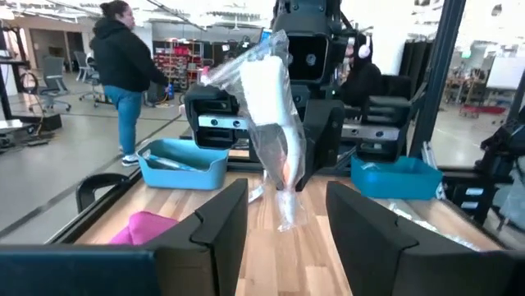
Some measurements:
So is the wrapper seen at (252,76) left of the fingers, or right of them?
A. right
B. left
B
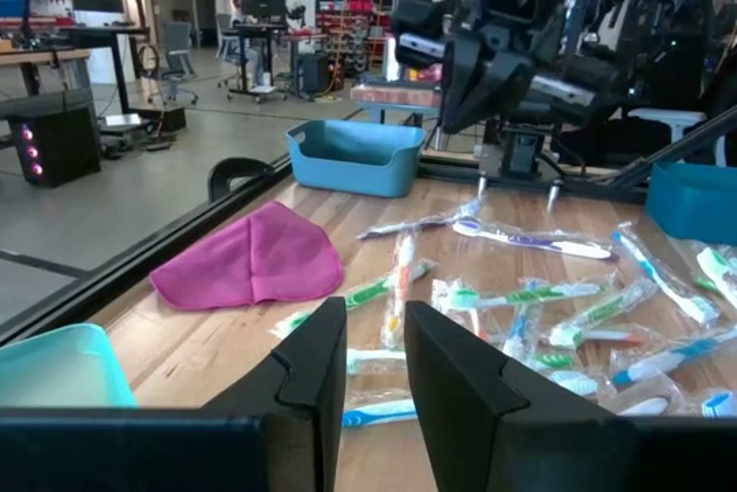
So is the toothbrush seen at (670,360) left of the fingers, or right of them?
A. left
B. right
B
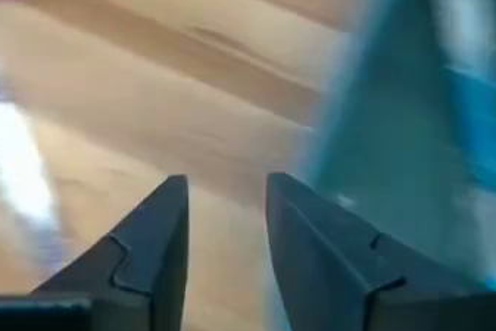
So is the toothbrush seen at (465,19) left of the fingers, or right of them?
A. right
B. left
A
